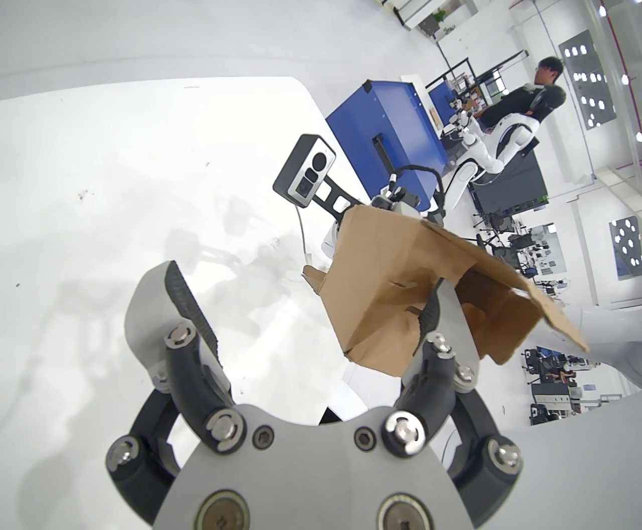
Can you tell me whether the point at (x=492, y=80) or the brown corrugated-cardboard carton at (x=391, y=282) is closer to the camera?
Answer: Between the point at (x=492, y=80) and the brown corrugated-cardboard carton at (x=391, y=282), the one closer to the camera is the brown corrugated-cardboard carton at (x=391, y=282).
What's the camera depth reading for the large blue box-shaped case at (x=385, y=125)?
Answer: The range from the camera to the large blue box-shaped case at (x=385, y=125) is 0.67 m.
The point at (x=308, y=79) — depth?
Answer: The point at (x=308, y=79) appears at a camera distance of 2.07 m.
Which is the more faraway one, the point at (x=459, y=323) or the point at (x=232, y=20)?
Answer: Looking at the point at (x=459, y=323) and the point at (x=232, y=20), the one further back is the point at (x=232, y=20).
Measure how far the large blue box-shaped case at (x=385, y=125) and the brown corrugated-cardboard carton at (x=391, y=282) are from each other.
Answer: Straight-line distance, the large blue box-shaped case at (x=385, y=125) to the brown corrugated-cardboard carton at (x=391, y=282): 0.72 m.
Relative to the camera, is the point at (x=185, y=57) farther off than the point at (x=562, y=126)? Answer yes or no.
Answer: no
